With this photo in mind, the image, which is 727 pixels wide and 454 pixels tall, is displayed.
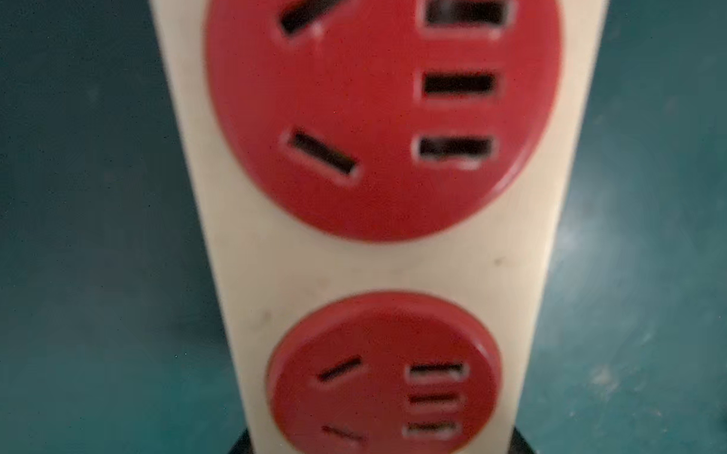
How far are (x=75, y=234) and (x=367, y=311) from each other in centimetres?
6.6

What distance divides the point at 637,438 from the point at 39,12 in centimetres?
19.5

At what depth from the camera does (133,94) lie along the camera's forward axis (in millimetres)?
72

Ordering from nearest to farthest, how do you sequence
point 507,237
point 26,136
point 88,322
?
1. point 507,237
2. point 26,136
3. point 88,322

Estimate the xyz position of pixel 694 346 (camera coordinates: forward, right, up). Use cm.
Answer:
(12.0, 10.2, -3.5)

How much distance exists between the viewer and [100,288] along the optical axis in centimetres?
9.1

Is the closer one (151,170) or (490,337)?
(490,337)

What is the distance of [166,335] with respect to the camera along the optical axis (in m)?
0.10

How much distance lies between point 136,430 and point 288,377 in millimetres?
80

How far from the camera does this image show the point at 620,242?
0.10 metres

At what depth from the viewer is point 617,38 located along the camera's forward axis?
74 mm

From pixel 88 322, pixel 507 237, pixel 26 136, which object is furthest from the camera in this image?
pixel 88 322

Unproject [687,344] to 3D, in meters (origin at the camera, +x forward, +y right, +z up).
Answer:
(0.119, 0.100, -0.034)

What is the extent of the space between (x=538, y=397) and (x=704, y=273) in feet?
0.19

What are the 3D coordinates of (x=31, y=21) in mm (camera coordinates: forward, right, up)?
(66, -52, 31)

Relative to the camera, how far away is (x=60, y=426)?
110 mm

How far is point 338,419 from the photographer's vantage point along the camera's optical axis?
63 millimetres

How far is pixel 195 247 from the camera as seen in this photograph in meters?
0.09

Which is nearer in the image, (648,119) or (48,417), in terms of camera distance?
(648,119)

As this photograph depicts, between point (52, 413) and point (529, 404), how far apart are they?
0.13 meters

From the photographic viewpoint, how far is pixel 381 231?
48 mm

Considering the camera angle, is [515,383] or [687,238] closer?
[515,383]
